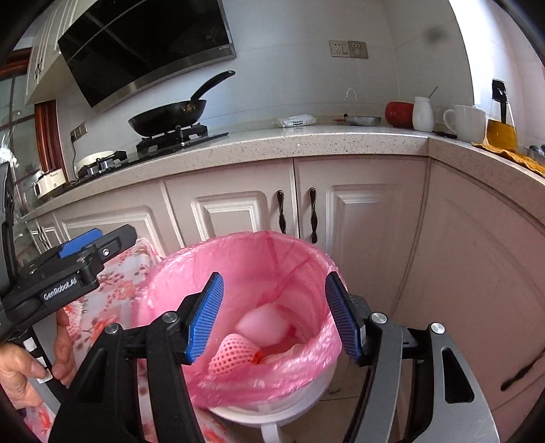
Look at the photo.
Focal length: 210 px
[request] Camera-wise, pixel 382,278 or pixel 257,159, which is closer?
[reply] Pixel 257,159
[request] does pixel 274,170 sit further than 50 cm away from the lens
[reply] No
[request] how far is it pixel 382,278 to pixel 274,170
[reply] 40.2 cm
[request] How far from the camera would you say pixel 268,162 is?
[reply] 38.7 cm
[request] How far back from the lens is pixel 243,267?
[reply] 34.1 cm
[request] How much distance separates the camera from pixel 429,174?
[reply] 34.6 cm
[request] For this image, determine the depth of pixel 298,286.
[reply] 31.0 cm
